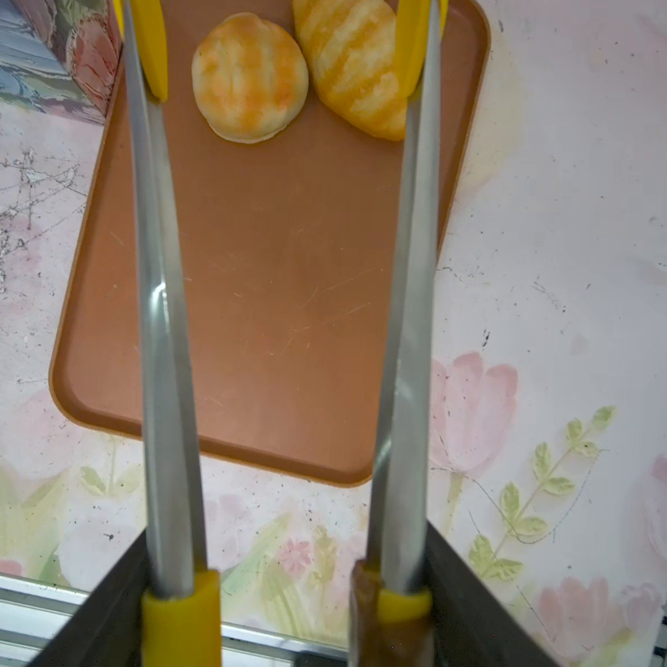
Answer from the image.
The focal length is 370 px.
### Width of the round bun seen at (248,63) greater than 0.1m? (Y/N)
N

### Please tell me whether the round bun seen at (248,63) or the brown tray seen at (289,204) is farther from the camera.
The brown tray is farther.

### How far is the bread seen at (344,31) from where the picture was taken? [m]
Its depth is about 0.253m.

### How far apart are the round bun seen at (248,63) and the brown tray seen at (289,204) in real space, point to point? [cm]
roughly 9.2cm

